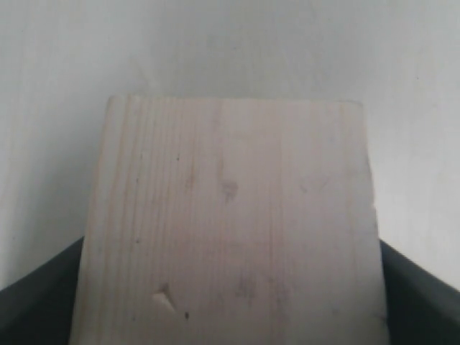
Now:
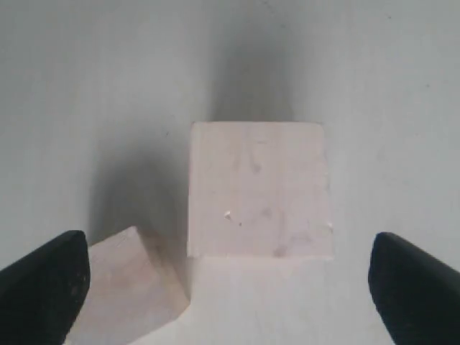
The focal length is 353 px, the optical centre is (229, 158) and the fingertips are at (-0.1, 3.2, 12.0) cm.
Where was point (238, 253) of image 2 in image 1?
out of view
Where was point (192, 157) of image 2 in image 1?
[101, 164]
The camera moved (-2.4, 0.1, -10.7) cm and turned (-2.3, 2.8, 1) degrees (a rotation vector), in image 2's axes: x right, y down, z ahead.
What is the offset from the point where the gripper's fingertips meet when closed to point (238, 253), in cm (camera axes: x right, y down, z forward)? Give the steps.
Same point in image 1: out of view, so can't triangulate
Estimated depth ≈ 19.0 cm
Right of the camera = (x - centre x) × depth / focal length = (238 - 229) × 19.0 / 353 = 0.5 cm
Down from the camera = (y - centre y) × depth / focal length = (253 - 158) × 19.0 / 353 = 5.1 cm
From the fingertips = (right, down, depth) - fingertips = (0.5, 5.1, 19.0) - (-0.1, 3.2, 12.0) = (0.6, 1.9, 7.0) cm
If I closed now, would that point be between the fingertips? no
